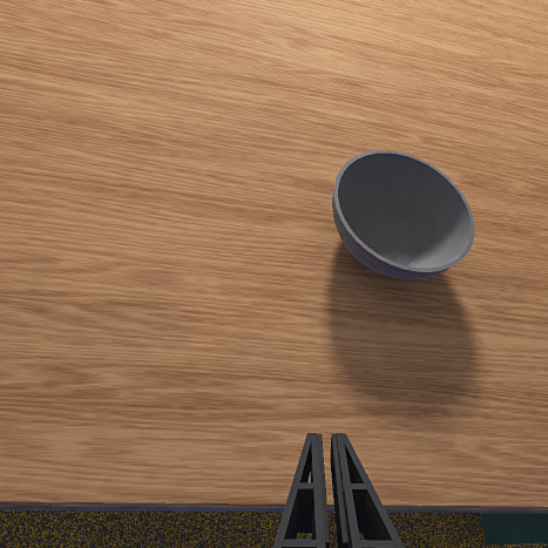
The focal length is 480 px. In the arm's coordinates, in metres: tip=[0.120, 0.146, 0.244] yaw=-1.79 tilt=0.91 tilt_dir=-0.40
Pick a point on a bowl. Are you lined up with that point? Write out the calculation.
Bowl: pixel (401, 215)
Spot straight below the gripper: (246, 499)
Error right in the image ≈ 0.116 m
Error up in the image ≈ 0.220 m
Image right, in the arm's axes = (cos(yaw), sin(yaw)) = (cos(-1.79), sin(-1.79)) = (-0.217, -0.976)
Image up, in the arm's axes = (-sin(yaw), cos(yaw)) = (0.976, -0.217)
Move = error right × image right + error up × image up = 0.116 × (-0.217, -0.976) + 0.220 × (0.976, -0.217) = (0.190, -0.161) m
New position = tip + move = (0.120, 0.146) + (0.190, -0.161) = (0.310, -0.015) m
Length of the move = √(0.190² + (-0.161)²) = 0.249 m
Lined up (within 0.02 m)? 0.249 ≥ 0.02, so no
